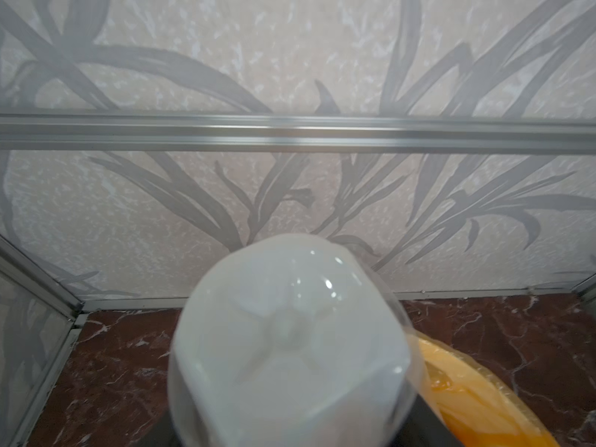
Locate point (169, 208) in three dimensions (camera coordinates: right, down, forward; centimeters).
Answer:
(-19.8, -2.2, 38.6)

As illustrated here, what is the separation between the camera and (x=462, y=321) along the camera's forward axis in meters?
0.55

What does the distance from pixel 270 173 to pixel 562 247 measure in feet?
2.02

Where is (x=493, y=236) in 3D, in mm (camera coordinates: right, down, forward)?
(377, 24, 481)

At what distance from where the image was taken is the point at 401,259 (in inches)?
20.37

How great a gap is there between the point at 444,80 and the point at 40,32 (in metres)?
0.40

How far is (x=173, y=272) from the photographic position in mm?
504

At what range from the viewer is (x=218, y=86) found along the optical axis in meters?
0.27

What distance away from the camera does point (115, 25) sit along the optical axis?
9.00 inches

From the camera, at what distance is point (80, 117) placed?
26.0 cm

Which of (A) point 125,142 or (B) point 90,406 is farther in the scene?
(B) point 90,406

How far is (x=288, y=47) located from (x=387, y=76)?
110 mm

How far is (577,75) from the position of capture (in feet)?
0.92

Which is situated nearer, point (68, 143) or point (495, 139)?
point (68, 143)

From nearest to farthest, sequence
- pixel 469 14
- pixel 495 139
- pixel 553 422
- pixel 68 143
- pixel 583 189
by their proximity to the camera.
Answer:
1. pixel 469 14
2. pixel 68 143
3. pixel 495 139
4. pixel 583 189
5. pixel 553 422

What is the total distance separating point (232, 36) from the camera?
0.24 meters

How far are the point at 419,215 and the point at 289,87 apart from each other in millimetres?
297

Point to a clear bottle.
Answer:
[294,348]
